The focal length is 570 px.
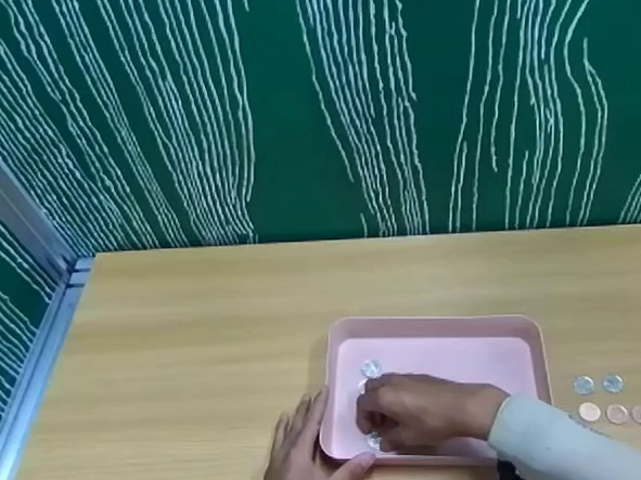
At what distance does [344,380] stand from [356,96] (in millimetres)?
355

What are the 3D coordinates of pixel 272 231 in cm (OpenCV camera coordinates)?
(-7.3, -1.3, 90.2)

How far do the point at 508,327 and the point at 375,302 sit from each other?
0.599 ft

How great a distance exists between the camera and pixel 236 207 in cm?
86.2

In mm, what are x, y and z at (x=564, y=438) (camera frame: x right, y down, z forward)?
(220, 179, 492)

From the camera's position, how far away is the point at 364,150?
2.480ft

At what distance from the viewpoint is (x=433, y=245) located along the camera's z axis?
2.817 feet

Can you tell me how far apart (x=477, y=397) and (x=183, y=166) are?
49.0 cm

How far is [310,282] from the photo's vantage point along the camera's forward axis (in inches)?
32.96

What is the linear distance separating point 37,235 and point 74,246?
0.058 meters

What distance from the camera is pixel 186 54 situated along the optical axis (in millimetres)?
666

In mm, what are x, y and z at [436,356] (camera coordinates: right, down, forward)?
(150, 149, 723)

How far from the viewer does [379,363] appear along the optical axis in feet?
2.396

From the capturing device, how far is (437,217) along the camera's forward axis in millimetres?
858

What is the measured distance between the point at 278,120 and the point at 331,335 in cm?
28.4

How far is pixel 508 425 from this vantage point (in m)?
0.520

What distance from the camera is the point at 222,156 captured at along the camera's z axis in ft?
2.572
